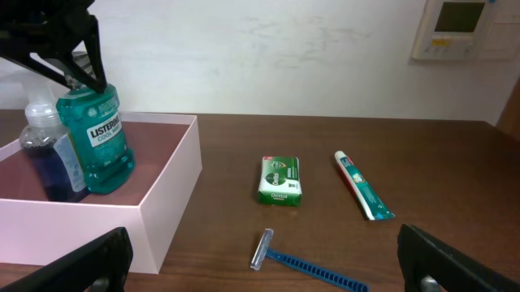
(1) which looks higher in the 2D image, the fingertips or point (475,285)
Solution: the fingertips
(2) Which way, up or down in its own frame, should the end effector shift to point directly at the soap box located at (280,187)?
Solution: down
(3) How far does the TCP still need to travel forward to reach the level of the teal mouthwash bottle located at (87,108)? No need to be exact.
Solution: ~8 inches
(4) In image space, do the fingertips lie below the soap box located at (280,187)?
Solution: yes
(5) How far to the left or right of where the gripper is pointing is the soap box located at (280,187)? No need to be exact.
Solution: right: 1 inch
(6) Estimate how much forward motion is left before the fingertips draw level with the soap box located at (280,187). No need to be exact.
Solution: ~9 inches
